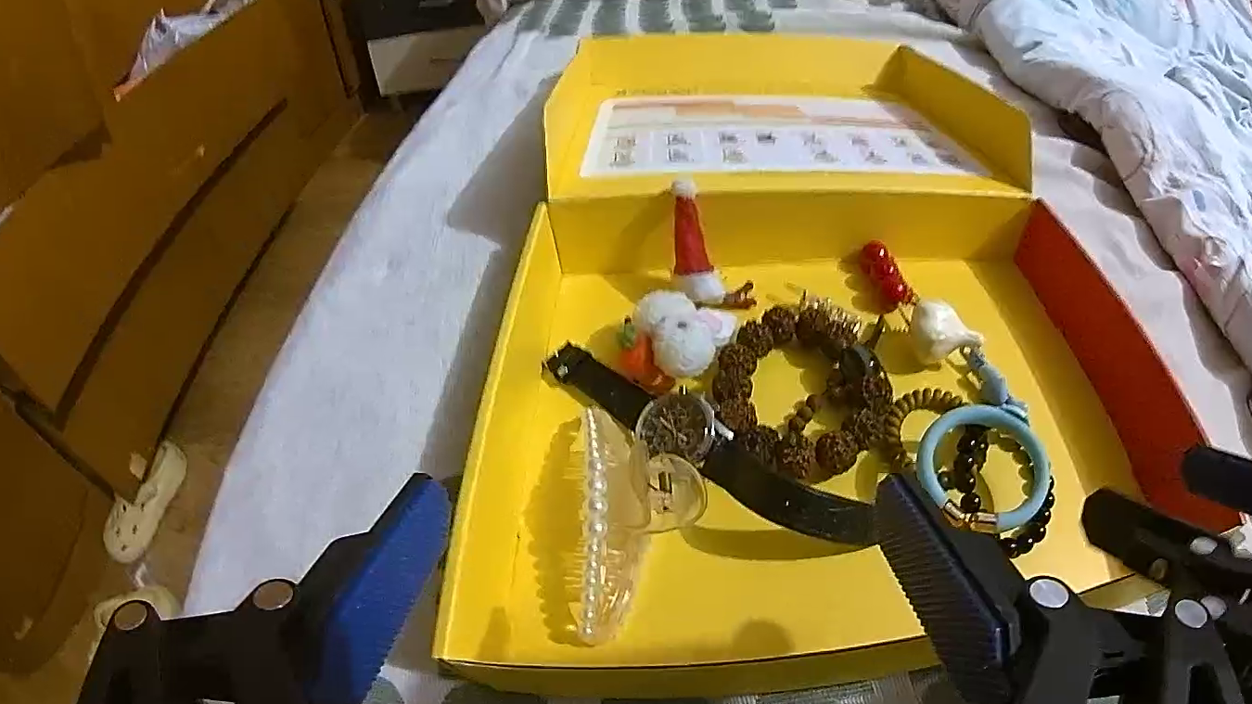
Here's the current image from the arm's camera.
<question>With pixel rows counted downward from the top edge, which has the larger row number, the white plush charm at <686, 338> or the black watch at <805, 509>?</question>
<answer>the black watch</answer>
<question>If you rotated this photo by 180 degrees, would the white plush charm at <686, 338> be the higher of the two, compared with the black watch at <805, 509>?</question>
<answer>no</answer>
